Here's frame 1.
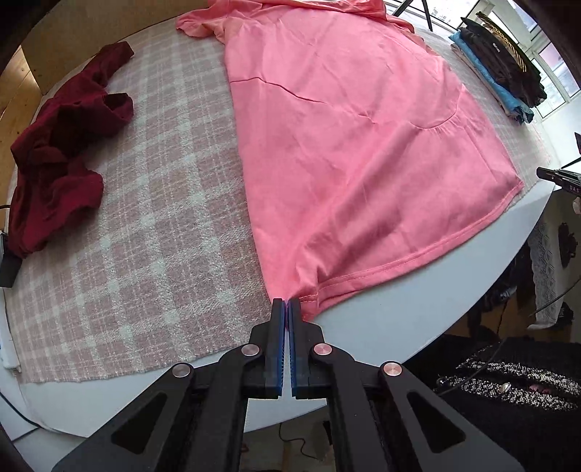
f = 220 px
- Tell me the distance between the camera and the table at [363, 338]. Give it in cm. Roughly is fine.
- That's 16 centimetres.
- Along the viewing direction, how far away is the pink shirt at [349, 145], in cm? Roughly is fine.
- It's 18 centimetres away.
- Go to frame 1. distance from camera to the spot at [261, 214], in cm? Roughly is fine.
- Roughly 16 centimetres from the viewpoint.
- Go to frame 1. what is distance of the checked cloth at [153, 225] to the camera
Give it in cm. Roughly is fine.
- Roughly 16 centimetres.
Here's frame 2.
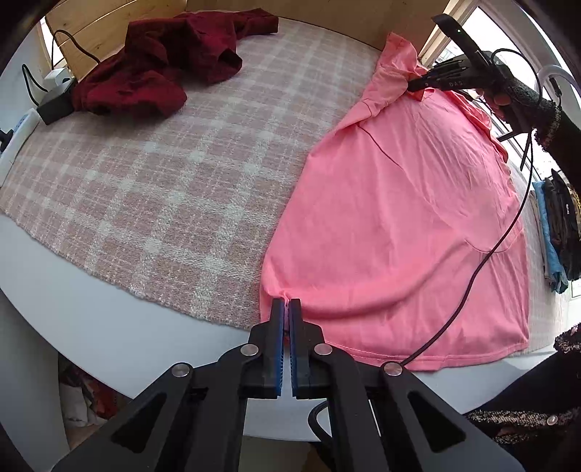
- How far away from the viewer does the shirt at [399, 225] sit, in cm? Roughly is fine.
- It's 18 centimetres away.
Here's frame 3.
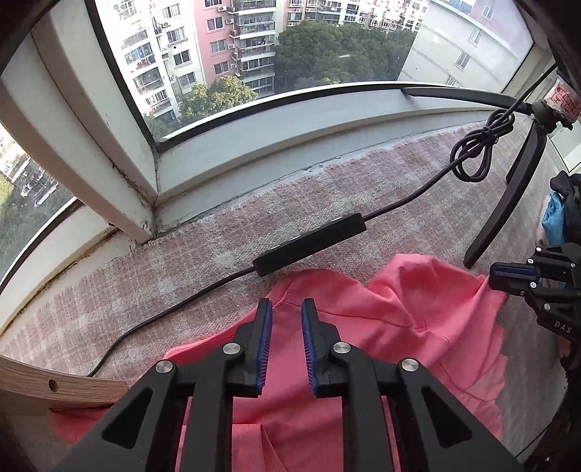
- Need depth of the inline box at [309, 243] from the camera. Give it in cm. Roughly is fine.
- Maybe 14 centimetres.
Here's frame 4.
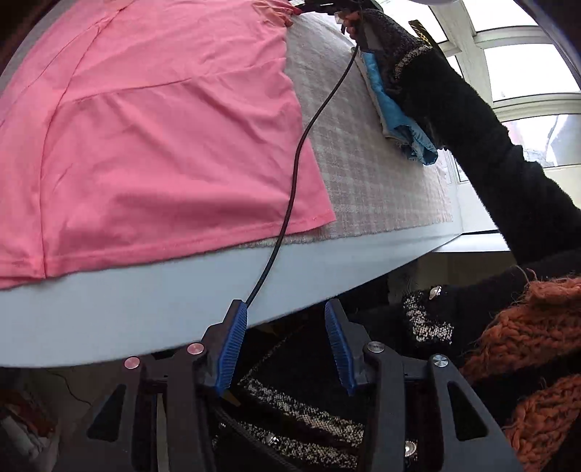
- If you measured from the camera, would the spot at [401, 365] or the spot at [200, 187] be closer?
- Closer: the spot at [401, 365]
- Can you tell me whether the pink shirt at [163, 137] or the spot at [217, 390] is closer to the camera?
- The spot at [217, 390], I think.
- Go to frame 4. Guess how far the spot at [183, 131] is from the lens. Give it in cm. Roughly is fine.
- It's roughly 14 centimetres from the lens.
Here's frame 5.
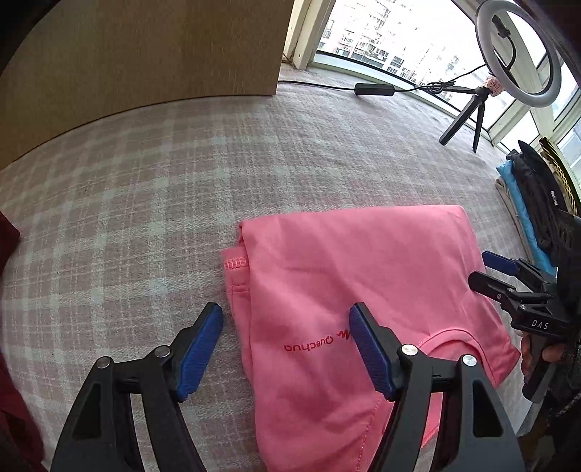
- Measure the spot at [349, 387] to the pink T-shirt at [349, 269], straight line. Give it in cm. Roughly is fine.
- Somewhere around 7 centimetres.
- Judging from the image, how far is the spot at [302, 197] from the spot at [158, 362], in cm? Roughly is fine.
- Best guess: 15 centimetres.
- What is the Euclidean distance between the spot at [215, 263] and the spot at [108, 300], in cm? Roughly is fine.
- Somewhere around 8 centimetres.
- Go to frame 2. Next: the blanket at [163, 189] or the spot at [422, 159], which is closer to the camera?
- That would be the blanket at [163, 189].
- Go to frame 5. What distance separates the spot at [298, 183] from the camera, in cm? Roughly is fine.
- The depth is 18 centimetres.
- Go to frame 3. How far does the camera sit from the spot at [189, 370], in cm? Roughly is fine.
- I'd say 7 centimetres.
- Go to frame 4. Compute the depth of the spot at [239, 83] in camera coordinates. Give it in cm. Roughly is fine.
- That's 17 centimetres.
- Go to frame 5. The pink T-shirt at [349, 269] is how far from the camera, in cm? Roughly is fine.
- Its depth is about 13 centimetres.
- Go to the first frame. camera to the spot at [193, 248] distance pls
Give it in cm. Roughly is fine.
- It's roughly 16 centimetres from the lens.
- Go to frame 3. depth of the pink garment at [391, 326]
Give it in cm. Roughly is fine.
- The camera is 12 centimetres from the pink garment at [391, 326].
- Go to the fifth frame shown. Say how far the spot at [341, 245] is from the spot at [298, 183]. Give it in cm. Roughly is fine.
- About 7 centimetres, straight-line.
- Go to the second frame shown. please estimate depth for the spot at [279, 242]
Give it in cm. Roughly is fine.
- Estimated at 16 centimetres.
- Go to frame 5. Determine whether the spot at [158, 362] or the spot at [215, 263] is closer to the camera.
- Should be the spot at [158, 362].
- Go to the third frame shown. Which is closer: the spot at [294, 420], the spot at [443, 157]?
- The spot at [294, 420] is the nearer one.
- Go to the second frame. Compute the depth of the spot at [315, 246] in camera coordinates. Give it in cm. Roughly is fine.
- The spot at [315, 246] sits about 16 centimetres away.
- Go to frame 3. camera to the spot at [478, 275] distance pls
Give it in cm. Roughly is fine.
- The camera is 15 centimetres from the spot at [478, 275].
